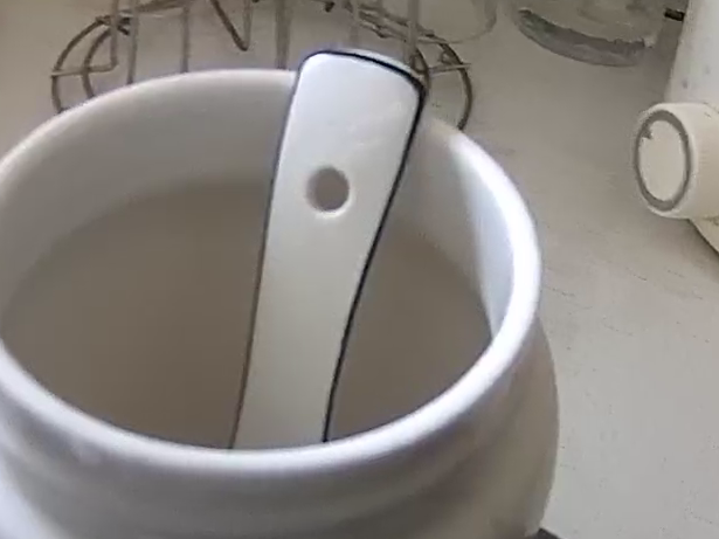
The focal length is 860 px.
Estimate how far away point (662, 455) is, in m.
0.221
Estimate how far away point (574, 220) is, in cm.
29.2
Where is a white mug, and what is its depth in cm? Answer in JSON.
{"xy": [242, 410], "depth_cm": 11.2}
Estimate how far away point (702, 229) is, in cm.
27.5
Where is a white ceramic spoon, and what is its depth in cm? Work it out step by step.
Pixel: (330, 247)
Edge pixels: (264, 242), (370, 264)
Apparent size = √((370 − 264)² + (264 − 242)²) = 108 px
Actual size ≈ 1.3 cm
Distance from the camera = focal length × actual size ÷ apparent size = 860 × 1.3 ÷ 108 = 10.4 cm
